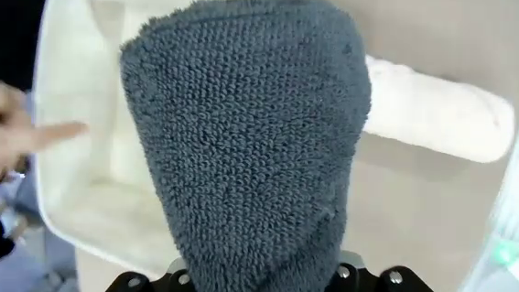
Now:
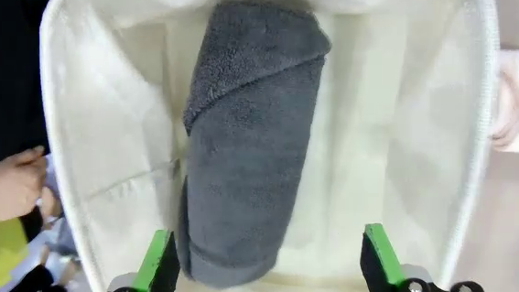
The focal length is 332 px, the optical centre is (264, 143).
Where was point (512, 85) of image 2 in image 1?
hidden
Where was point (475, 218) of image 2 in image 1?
hidden
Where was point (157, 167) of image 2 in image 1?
[96, 93]
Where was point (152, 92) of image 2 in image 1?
[105, 44]
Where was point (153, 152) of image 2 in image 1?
[96, 82]
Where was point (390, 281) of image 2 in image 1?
on the gripper
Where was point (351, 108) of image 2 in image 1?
hidden
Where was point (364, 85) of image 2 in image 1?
hidden
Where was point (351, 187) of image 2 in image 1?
hidden
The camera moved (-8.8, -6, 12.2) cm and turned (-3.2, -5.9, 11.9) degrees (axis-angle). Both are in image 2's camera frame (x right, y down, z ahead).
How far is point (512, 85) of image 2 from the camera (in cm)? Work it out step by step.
Same point in image 1: hidden, so can't triangulate
Depth by eye ~ 17.3 cm
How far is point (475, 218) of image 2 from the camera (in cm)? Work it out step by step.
Same point in image 1: hidden, so can't triangulate
Depth by eye ~ 26.2 cm
